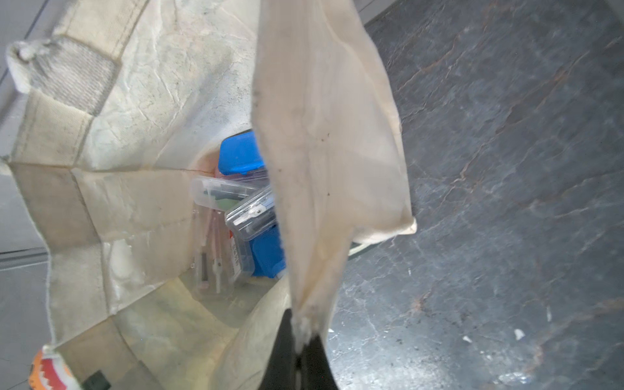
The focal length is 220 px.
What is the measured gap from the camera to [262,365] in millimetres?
146

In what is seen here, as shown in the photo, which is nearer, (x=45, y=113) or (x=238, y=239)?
(x=45, y=113)

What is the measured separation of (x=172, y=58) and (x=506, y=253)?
0.36 m

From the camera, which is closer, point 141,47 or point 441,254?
point 141,47

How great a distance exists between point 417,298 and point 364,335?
84mm

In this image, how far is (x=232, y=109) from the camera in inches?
9.95

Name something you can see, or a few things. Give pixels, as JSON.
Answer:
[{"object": "blue box", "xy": [241, 151]}]

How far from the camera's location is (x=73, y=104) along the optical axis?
140 mm

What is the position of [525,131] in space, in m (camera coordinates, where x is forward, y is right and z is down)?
(0.232, 0.237, -0.063)

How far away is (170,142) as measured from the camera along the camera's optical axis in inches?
8.74

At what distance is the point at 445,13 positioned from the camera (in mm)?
261

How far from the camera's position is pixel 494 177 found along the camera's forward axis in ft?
0.79

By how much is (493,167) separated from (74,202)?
0.39m

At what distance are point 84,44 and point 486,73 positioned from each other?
35.7cm

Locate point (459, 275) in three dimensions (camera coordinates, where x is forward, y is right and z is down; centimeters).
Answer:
(25.2, 18.2, 8.7)

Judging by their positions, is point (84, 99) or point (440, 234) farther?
point (440, 234)

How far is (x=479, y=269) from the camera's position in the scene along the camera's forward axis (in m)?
0.25

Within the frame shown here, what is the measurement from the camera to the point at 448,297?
0.26m
